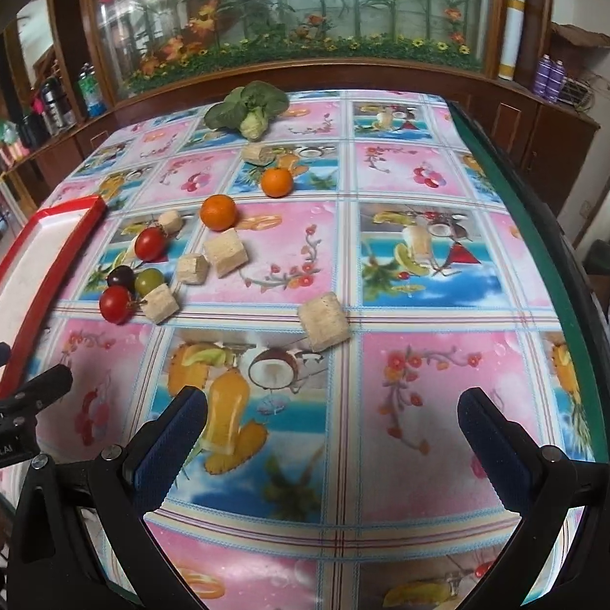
Taking the red tomato at (150, 245) as reference, does the beige cut chunk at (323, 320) lie to the right or left of it in the picture?
Right
Suppose the fingers open to 0.014 m. Is the beige cut chunk too wide to slip between them? Yes or no?
Yes
